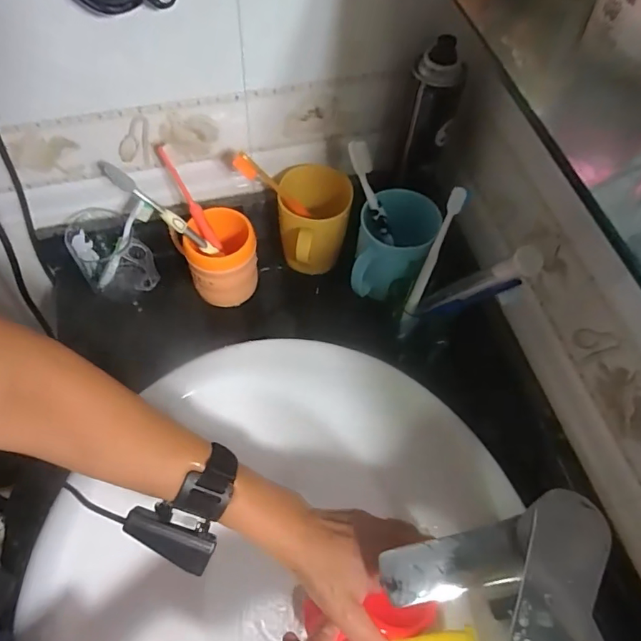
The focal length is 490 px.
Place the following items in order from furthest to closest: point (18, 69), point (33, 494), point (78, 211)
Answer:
1. point (78, 211)
2. point (33, 494)
3. point (18, 69)

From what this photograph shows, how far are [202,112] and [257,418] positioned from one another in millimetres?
312

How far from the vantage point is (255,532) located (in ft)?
1.13

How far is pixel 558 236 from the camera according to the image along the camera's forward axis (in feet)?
1.39

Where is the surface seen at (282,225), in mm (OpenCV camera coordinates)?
(-43, -104, 551)

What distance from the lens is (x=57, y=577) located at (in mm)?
410

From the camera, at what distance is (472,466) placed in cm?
47.2

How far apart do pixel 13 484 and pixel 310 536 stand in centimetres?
34.6

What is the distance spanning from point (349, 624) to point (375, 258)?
33.9cm

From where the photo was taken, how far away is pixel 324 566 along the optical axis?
13.83 inches

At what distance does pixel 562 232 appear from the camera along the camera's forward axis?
0.42 metres

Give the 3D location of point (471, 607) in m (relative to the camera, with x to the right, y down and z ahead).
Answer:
(0.134, 0.254, 0.415)

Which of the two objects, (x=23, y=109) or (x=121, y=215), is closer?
(x=23, y=109)

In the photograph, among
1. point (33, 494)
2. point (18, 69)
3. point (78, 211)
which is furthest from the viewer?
point (78, 211)

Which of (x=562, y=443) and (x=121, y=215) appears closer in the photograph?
(x=562, y=443)

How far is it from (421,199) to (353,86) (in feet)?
0.44

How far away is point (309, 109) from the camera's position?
1.717 feet

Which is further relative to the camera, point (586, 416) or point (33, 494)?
point (33, 494)

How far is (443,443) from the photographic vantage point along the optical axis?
48.8 cm

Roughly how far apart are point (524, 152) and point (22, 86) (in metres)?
0.44

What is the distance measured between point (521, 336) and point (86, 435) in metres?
0.39

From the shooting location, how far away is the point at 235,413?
0.51 metres

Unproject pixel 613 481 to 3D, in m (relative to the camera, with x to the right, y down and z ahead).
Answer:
(0.242, 0.135, 0.405)
